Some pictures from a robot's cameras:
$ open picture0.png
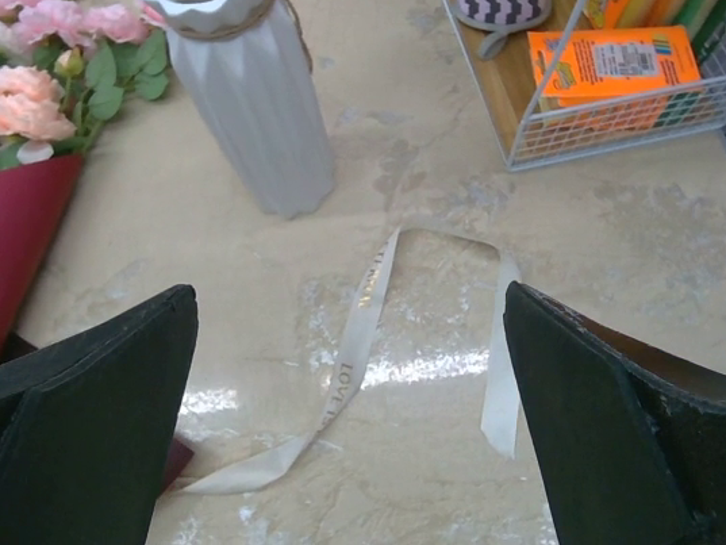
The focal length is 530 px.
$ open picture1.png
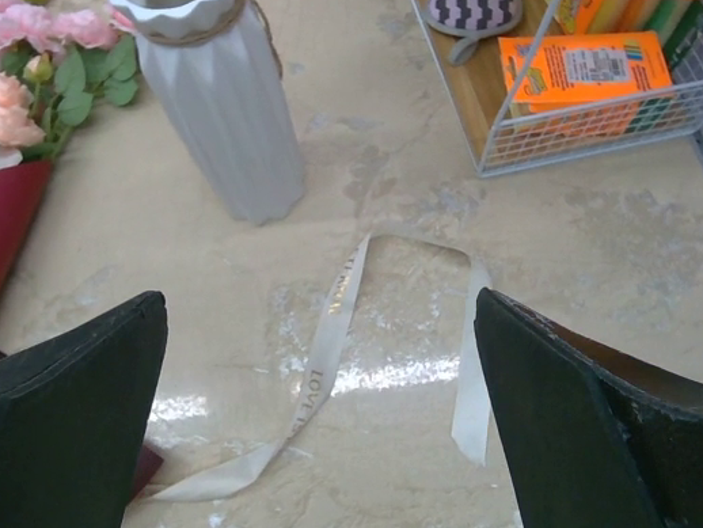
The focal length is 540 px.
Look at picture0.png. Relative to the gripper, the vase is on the left.
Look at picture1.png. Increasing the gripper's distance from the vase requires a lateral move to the right.
